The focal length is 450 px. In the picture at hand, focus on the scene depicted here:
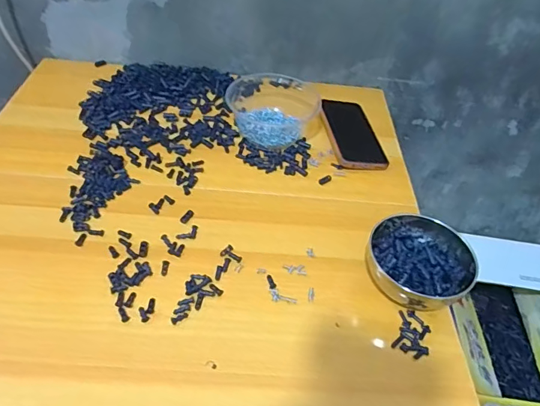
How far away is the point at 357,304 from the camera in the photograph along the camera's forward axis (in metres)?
0.475

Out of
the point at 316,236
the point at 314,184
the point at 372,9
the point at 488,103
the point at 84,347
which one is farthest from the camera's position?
the point at 488,103

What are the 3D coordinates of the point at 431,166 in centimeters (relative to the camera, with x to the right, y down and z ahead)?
(33.7, -7.7, 93.0)

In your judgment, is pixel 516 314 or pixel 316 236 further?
pixel 516 314

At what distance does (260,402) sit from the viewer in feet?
1.301

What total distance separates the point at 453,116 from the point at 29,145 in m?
0.729

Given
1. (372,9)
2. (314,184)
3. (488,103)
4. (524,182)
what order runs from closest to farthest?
(314,184) < (372,9) < (488,103) < (524,182)

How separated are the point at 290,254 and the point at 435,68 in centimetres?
49.6

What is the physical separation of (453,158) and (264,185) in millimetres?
508

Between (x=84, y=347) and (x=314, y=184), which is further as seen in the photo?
(x=314, y=184)

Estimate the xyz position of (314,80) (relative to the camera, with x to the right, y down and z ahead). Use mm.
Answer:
(81, -223, 811)

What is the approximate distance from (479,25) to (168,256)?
2.090ft

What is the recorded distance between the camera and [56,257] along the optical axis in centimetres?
47.9

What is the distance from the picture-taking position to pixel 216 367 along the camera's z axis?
1.354 feet

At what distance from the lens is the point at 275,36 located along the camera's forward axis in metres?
0.767

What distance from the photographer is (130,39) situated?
2.493 ft

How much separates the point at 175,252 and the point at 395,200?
299mm

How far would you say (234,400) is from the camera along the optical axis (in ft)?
1.299

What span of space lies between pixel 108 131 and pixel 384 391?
0.495m

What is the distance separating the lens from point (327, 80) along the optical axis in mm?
810

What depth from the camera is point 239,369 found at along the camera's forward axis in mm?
414

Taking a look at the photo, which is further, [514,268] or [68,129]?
[514,268]

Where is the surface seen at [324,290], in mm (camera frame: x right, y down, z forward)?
(59, 94, 483)
